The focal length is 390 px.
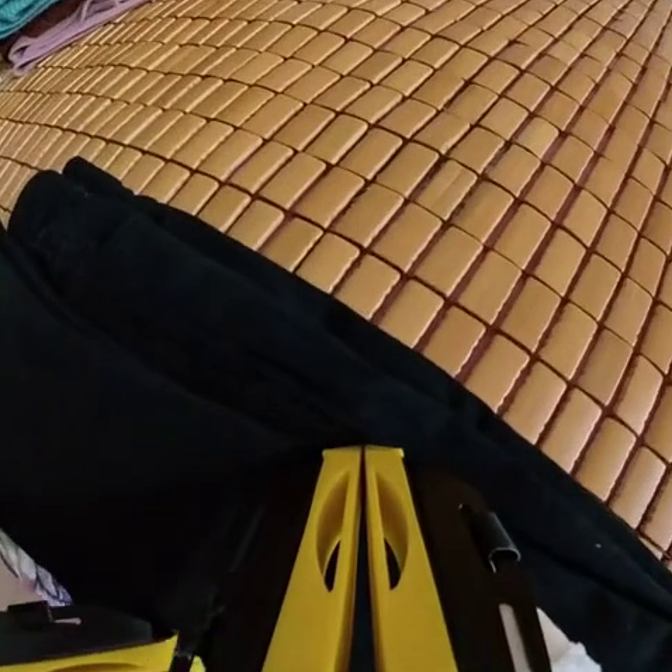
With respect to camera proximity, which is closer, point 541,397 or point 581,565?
point 581,565

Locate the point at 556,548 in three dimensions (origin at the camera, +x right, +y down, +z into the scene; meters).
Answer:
(0.102, 0.091, 0.144)

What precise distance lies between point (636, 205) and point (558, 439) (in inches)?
7.01

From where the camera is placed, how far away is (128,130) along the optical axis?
285 mm

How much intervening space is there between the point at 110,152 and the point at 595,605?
17.14 inches

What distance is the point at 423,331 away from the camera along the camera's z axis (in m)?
0.202

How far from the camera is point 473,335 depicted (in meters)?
0.199

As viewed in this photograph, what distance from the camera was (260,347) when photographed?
17.9 centimetres

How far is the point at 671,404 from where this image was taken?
17.6 cm

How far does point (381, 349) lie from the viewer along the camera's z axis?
18.7cm

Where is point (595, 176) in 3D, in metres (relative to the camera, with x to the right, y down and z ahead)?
(0.170, -0.120, 0.232)

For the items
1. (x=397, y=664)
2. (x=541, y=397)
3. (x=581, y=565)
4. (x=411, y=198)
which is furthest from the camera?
(x=411, y=198)

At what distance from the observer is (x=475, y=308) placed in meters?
0.204

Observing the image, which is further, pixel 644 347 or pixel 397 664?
pixel 644 347

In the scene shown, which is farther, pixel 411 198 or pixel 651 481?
pixel 411 198

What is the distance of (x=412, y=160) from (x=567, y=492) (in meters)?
0.208

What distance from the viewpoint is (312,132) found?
0.837 feet

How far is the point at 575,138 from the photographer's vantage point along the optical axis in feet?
0.801

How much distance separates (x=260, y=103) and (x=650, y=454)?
1.106 ft

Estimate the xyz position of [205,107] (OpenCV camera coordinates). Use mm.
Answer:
(-97, -179, 279)

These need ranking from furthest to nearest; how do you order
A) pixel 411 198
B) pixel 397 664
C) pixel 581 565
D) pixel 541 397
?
pixel 411 198, pixel 541 397, pixel 581 565, pixel 397 664

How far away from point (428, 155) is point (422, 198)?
3.7 cm

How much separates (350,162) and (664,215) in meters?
0.215
